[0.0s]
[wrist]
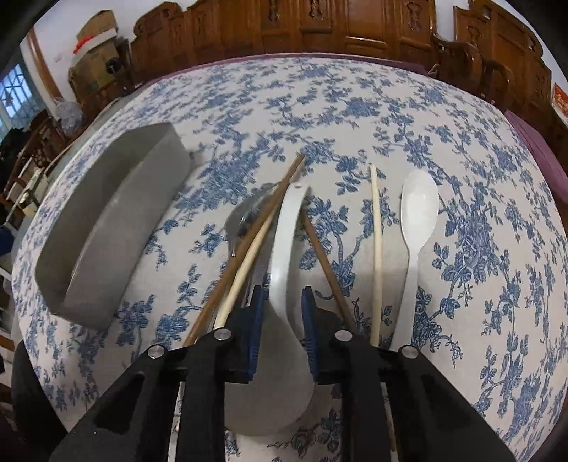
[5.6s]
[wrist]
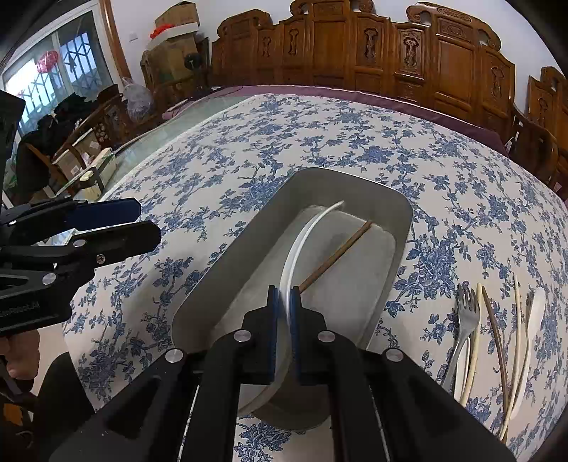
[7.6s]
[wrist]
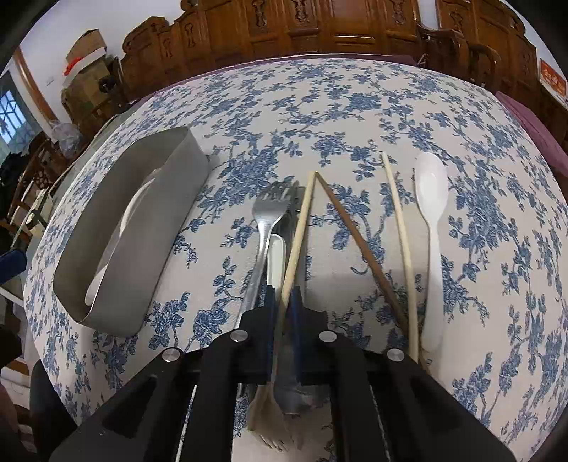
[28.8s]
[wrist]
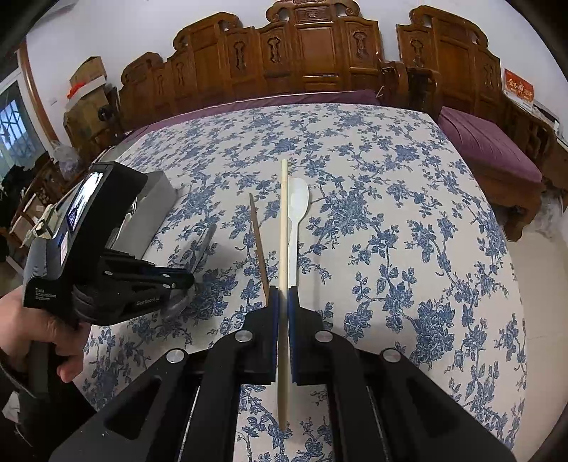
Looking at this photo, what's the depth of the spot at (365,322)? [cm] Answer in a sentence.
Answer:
Along the camera's viewing axis, the spot at (365,322) is 17.8 centimeters out.
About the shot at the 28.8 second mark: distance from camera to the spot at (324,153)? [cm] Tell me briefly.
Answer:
The spot at (324,153) sits 35.8 centimeters from the camera.
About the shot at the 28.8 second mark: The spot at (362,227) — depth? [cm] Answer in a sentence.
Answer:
In camera coordinates, the spot at (362,227) has a depth of 24.4 centimeters.
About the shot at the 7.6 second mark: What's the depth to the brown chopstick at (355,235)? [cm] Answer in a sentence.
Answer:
The brown chopstick at (355,235) appears at a camera distance of 14.8 centimeters.
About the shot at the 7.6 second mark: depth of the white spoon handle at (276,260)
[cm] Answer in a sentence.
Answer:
The z-distance from the camera to the white spoon handle at (276,260) is 14.1 centimeters.
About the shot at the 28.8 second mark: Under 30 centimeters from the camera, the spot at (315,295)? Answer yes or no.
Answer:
Yes.
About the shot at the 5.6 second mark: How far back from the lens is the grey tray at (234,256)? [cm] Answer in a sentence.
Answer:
The distance between the lens and the grey tray at (234,256) is 17.7 centimeters.
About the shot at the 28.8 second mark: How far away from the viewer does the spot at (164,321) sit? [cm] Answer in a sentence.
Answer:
The range from the camera to the spot at (164,321) is 20.9 centimeters.
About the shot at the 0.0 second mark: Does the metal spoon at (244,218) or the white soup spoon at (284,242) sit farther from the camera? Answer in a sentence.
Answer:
From the camera's viewpoint, the farther of the metal spoon at (244,218) and the white soup spoon at (284,242) is the metal spoon.
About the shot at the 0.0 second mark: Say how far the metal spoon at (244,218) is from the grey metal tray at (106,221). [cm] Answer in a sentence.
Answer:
The estimated distance from the grey metal tray at (106,221) to the metal spoon at (244,218) is 10.9 centimeters.
